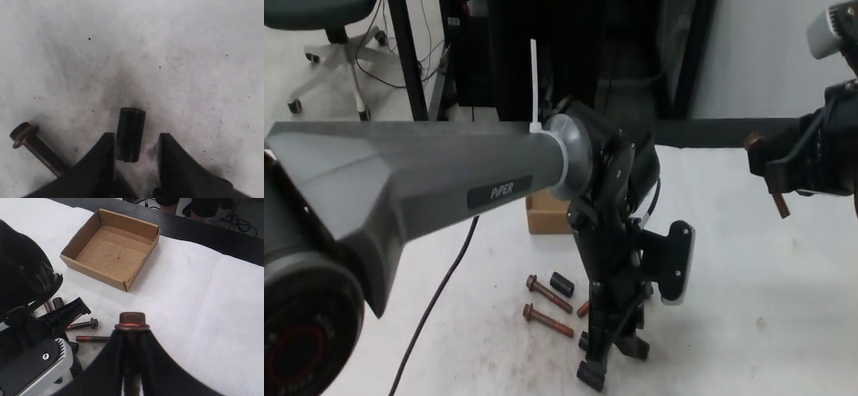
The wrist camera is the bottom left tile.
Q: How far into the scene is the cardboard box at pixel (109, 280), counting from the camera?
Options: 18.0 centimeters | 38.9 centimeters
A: 38.9 centimeters
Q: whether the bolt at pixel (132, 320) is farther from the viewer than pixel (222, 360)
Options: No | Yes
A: No
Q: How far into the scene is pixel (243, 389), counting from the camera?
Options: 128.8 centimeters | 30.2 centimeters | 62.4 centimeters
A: 30.2 centimeters
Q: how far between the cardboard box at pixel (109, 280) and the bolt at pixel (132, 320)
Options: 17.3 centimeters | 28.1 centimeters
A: 28.1 centimeters
